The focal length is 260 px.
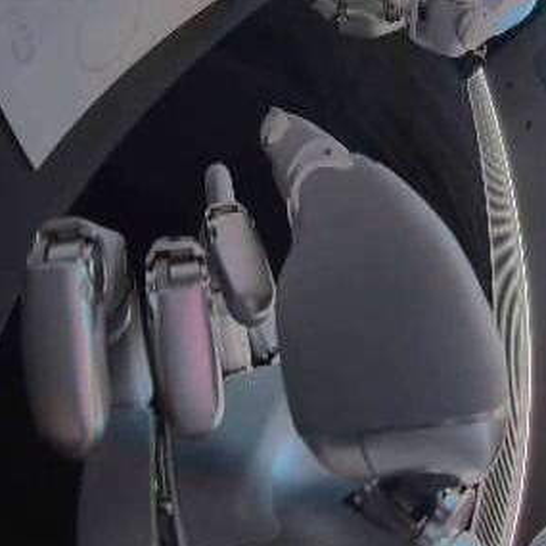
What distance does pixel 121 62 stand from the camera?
17.8cm

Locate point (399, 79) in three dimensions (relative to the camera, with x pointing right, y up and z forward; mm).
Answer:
(774, 927, 1273)

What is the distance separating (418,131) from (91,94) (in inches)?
61.01

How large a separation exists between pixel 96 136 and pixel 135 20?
11.2cm

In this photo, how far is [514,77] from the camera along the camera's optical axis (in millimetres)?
1463

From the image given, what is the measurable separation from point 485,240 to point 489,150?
763 millimetres

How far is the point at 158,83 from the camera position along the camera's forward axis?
0.908ft

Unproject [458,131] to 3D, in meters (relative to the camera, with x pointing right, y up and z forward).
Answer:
(1.451, 0.832, 1.559)

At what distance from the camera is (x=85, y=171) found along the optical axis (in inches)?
9.39

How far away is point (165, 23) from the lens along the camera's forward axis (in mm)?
197

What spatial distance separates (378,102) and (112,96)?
1258 mm

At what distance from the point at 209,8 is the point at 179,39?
0.191 ft

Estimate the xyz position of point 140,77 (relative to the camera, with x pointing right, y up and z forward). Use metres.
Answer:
(-0.154, 0.167, 0.236)

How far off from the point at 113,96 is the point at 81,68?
0.264ft

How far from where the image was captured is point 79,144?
0.664ft

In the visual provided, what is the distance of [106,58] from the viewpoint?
0.514ft

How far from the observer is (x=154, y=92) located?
281mm

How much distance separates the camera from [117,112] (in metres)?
0.235
